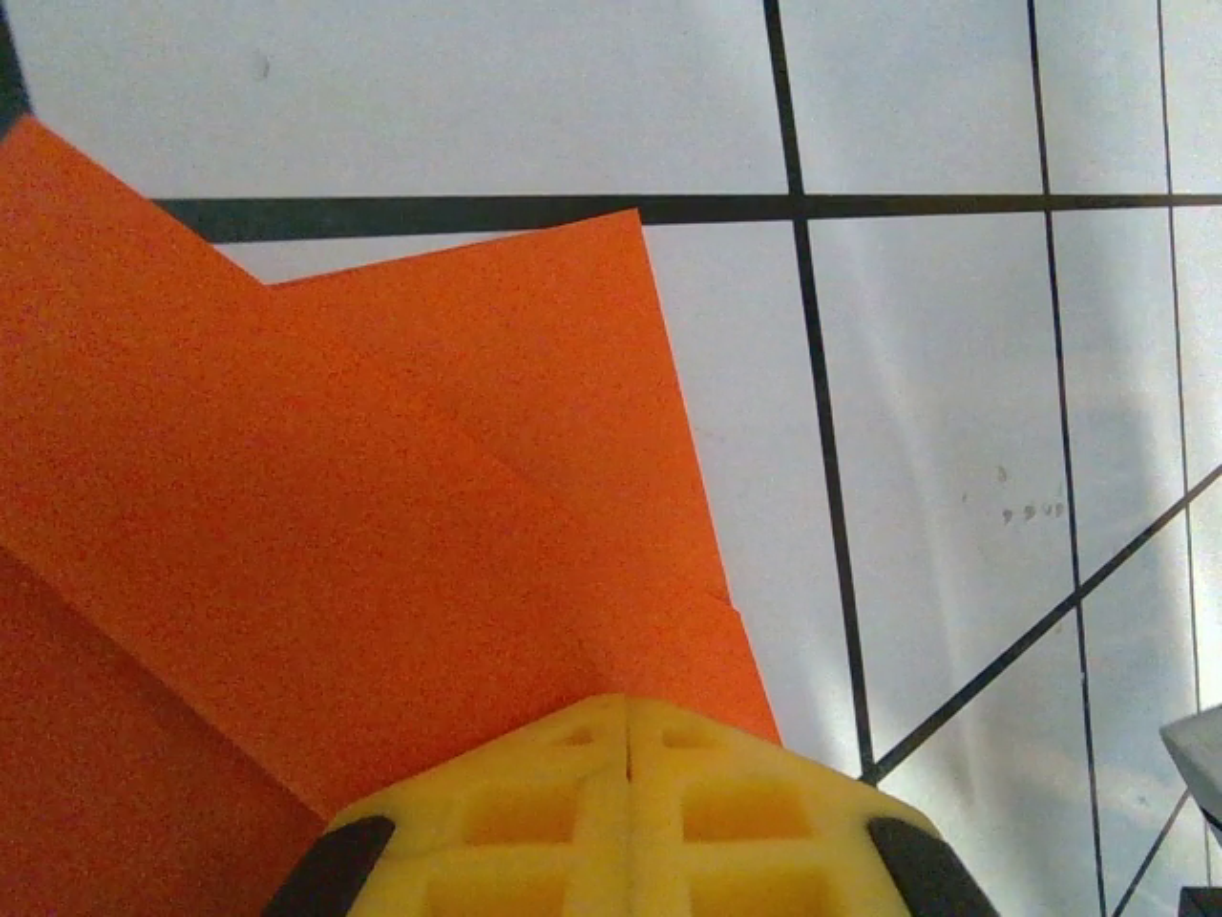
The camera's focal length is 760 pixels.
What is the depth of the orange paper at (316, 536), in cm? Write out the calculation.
Real span ≈ 3.4 cm
Endpoints: (192, 705), (425, 390)
Apparent span = √((425 - 192)² + (705 - 390)²) = 392 px
Distance from the camera = focal length · real span / apparent span = 760 · 3.4 / 392 = 6.6 cm
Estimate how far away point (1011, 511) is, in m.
0.170
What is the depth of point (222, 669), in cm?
6.3
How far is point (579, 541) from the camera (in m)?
0.086
